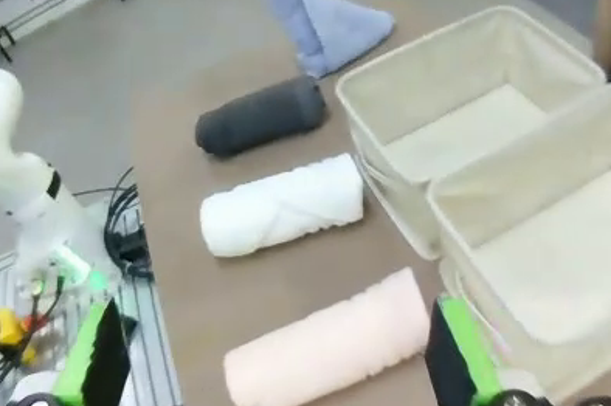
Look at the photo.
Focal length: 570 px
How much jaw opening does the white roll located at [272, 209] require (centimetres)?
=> 8.4 centimetres
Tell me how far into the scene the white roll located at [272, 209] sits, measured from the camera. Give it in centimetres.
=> 69.6 centimetres
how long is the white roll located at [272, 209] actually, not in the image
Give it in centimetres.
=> 21.1 centimetres
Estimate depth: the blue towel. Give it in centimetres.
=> 92.9 centimetres
